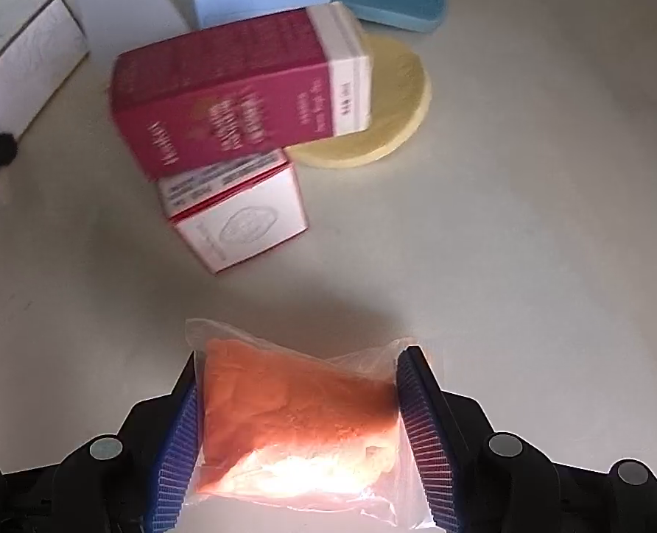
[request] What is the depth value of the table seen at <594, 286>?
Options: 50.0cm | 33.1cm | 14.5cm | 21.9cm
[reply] 14.5cm
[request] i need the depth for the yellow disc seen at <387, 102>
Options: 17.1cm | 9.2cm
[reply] 17.1cm
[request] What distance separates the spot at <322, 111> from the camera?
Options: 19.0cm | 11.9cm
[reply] 11.9cm
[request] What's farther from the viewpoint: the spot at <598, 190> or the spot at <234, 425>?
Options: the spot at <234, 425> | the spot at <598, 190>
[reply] the spot at <598, 190>
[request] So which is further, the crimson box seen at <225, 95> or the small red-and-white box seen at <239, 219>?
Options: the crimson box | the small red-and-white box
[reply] the small red-and-white box
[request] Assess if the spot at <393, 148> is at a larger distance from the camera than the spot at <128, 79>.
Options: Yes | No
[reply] Yes
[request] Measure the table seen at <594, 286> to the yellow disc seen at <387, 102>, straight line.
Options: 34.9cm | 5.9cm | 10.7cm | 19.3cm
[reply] 10.7cm
